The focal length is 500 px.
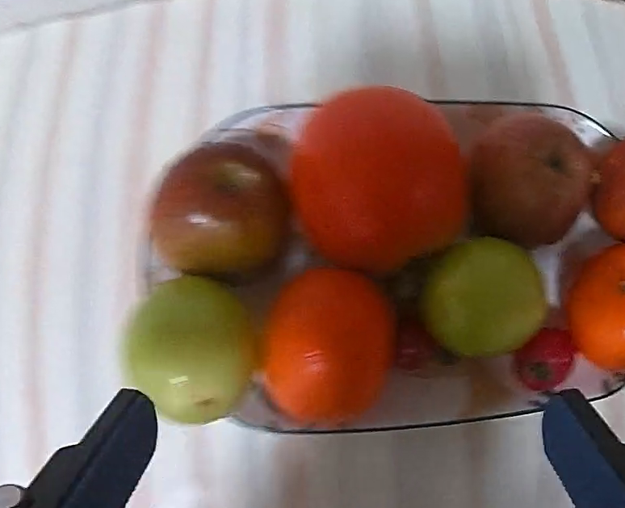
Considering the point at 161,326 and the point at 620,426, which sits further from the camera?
the point at 620,426

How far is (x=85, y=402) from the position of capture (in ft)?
0.79

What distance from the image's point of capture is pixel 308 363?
0.580 feet

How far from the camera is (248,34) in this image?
28.5cm

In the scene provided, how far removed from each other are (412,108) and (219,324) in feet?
0.37

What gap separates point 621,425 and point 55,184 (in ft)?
1.17

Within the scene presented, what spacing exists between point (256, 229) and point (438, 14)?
0.650 ft

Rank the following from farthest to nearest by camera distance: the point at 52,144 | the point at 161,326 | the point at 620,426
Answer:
the point at 52,144 > the point at 620,426 > the point at 161,326

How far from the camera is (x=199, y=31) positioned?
288 mm

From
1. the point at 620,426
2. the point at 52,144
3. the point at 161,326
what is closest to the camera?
the point at 161,326

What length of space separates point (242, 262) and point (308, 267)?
3.0 centimetres

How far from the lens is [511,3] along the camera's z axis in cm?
28.6

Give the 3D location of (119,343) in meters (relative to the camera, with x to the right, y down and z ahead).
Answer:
(-0.103, 0.047, 0.247)

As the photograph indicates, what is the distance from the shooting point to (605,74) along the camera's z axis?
0.894 feet

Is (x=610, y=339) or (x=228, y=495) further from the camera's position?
(x=228, y=495)

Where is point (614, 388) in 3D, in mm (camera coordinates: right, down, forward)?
(146, 66, 203)

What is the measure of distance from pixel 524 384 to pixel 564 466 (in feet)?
0.40

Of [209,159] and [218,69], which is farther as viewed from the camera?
[218,69]

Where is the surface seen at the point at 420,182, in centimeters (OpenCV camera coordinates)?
(4.1, -2.7, 18.3)

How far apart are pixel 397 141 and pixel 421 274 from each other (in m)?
0.06

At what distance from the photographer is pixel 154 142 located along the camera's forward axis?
27.2 cm

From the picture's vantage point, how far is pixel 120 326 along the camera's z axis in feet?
0.82

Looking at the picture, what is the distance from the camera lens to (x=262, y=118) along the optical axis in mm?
243
